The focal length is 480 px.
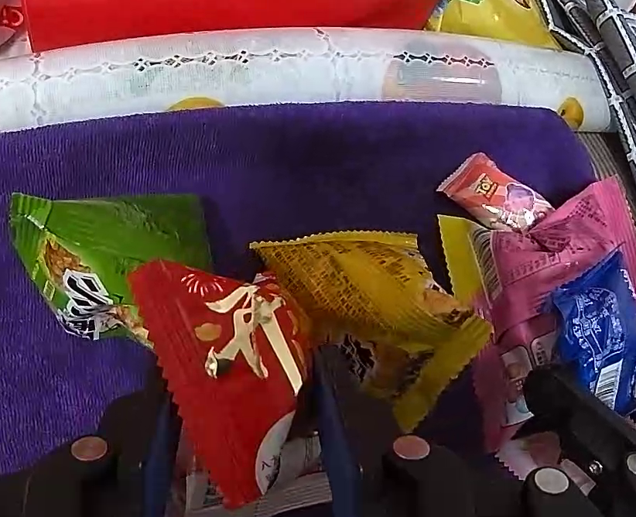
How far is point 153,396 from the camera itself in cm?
9.2

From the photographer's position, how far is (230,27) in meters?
0.21

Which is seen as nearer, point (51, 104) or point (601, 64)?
point (51, 104)

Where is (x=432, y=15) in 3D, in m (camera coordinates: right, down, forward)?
(0.074, -0.144, 0.255)

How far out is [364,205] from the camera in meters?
0.21

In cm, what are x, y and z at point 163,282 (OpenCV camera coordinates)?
(-3.3, 0.5, 9.9)

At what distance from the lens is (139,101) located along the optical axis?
0.16 meters

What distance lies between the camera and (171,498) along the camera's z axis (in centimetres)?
10.2

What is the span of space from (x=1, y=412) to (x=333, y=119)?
0.17 metres

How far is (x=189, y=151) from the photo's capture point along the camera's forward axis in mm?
171

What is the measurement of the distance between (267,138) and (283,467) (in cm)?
12.2

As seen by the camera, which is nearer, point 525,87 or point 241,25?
point 241,25

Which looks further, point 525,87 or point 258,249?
point 525,87

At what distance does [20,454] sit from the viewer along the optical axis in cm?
12.2

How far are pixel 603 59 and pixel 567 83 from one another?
6.4 centimetres

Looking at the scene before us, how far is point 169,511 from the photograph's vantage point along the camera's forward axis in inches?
3.99

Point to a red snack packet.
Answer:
[232,358]

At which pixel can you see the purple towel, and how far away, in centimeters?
(295, 155), 19.3 centimeters

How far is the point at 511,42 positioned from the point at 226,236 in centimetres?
21.9
